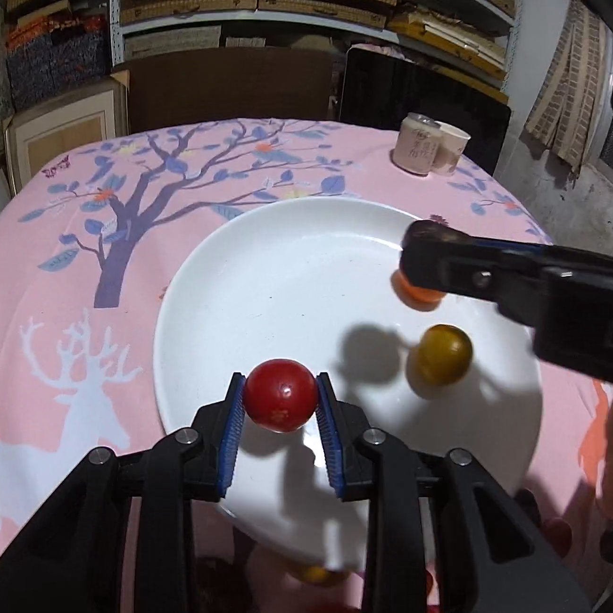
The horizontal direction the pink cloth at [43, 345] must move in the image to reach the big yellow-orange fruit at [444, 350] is right.
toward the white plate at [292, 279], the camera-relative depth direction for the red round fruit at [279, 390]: farther
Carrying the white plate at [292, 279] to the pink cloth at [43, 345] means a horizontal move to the left in the frame.
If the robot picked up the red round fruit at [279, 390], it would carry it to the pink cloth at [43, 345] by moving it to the left in the frame.
